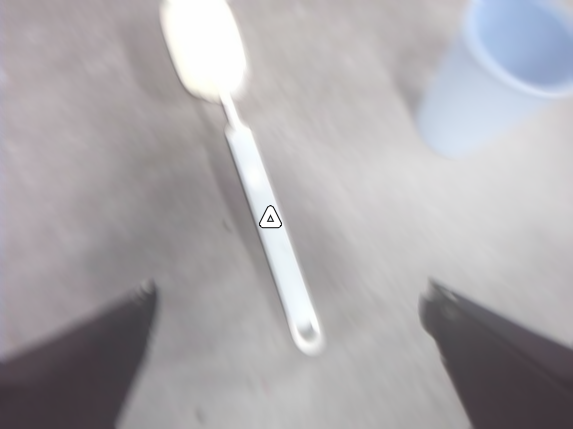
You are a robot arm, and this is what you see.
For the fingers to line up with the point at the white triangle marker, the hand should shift 18 mm left.
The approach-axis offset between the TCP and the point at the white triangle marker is 174 mm.
